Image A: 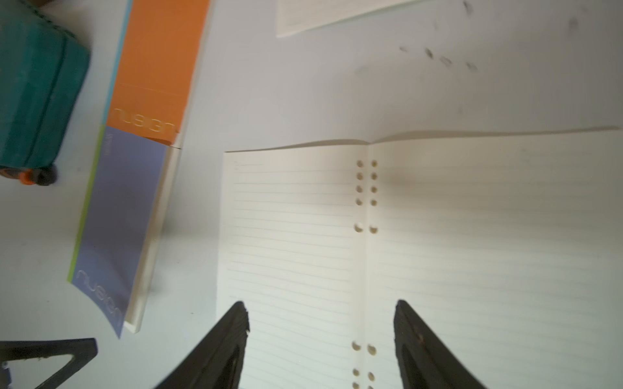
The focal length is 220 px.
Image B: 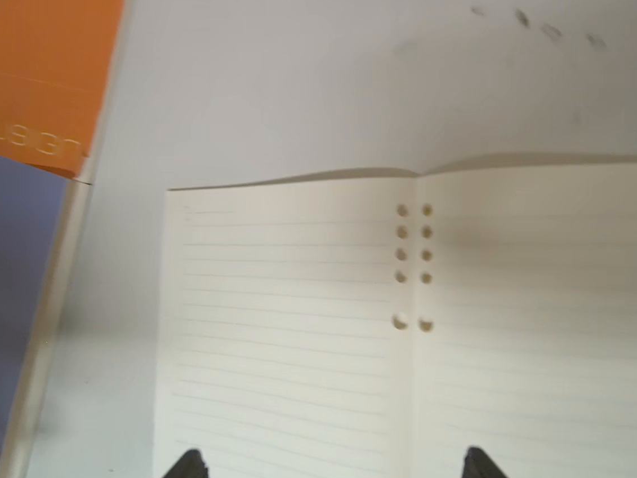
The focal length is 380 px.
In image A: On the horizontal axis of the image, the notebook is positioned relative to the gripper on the right.
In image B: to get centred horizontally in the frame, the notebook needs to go left.
